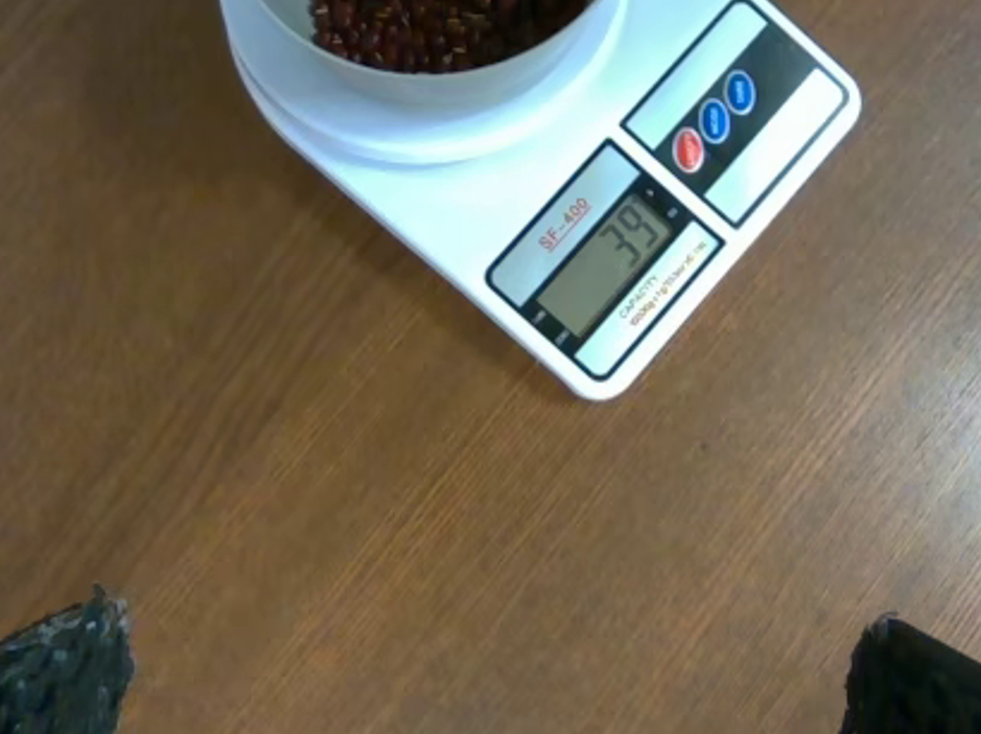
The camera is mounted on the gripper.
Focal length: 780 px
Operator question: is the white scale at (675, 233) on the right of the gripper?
yep
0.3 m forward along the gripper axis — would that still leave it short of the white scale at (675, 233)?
nope
